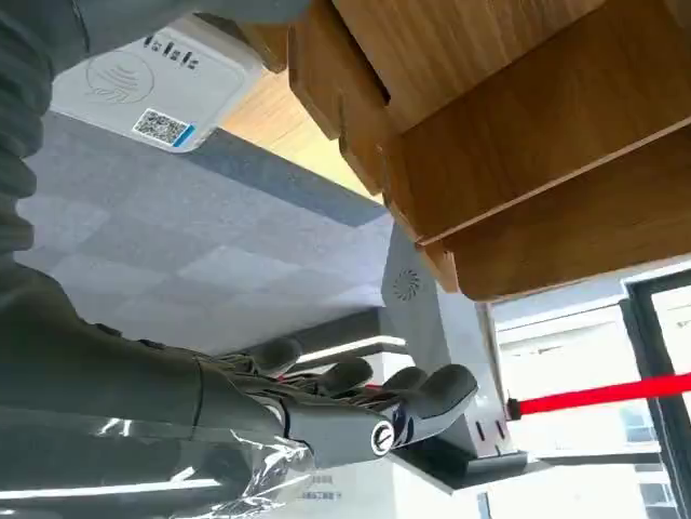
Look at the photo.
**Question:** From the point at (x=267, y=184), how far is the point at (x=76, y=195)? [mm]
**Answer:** Around 707 mm

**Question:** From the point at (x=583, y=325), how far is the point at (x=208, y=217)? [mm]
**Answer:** Around 3226 mm

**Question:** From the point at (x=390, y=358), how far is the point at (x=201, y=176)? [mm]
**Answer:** Around 2306 mm

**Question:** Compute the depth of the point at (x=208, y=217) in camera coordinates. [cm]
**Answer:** Around 200.7 cm

